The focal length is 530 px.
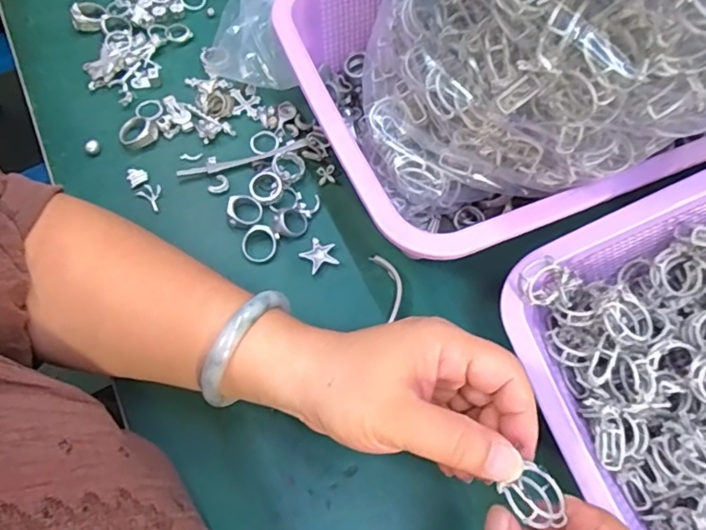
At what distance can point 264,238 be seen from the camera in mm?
357

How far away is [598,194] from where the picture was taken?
11.79 inches

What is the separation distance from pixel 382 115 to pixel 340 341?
5.81 inches

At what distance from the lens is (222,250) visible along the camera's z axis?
35.6 centimetres

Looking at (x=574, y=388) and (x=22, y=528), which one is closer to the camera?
(x=22, y=528)

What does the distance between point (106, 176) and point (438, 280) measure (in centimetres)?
24.5

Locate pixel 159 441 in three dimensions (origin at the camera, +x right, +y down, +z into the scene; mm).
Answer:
(-112, 102, 303)

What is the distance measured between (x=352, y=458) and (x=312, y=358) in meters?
0.10

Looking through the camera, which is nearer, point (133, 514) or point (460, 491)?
point (133, 514)

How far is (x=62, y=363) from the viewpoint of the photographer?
28.5 cm

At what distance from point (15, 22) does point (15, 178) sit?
0.739 ft

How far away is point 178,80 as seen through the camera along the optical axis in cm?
40.8

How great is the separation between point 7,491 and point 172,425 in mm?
130

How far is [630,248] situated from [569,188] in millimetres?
49

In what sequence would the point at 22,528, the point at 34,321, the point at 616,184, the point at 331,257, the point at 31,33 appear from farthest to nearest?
1. the point at 31,33
2. the point at 331,257
3. the point at 616,184
4. the point at 34,321
5. the point at 22,528

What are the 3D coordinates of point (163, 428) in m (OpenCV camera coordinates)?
(-0.111, 0.095, 0.304)

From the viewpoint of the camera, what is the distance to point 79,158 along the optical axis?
1.233 ft

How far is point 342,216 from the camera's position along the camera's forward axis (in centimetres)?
37.1

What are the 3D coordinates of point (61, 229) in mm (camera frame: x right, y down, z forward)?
(-154, -18, 270)

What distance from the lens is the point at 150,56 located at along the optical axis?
0.41 m

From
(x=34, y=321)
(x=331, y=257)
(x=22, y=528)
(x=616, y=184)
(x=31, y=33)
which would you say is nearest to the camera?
(x=22, y=528)

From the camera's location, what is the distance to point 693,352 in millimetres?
277

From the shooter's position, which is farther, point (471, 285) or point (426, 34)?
point (471, 285)
